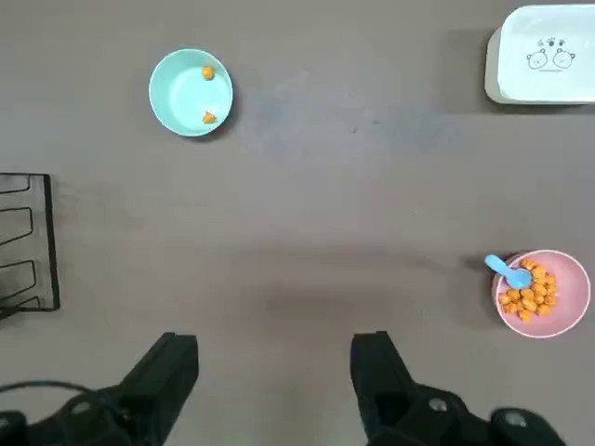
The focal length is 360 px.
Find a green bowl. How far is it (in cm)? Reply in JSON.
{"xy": [180, 95], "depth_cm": 54.0}
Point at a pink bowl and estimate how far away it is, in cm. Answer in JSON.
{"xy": [569, 271], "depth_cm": 53.6}
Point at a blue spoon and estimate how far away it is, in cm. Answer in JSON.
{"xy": [519, 278], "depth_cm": 55.3}
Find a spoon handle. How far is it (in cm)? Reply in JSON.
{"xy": [493, 260], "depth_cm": 48.6}
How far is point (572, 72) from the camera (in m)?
0.467
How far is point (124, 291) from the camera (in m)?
0.593
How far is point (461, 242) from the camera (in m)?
0.570
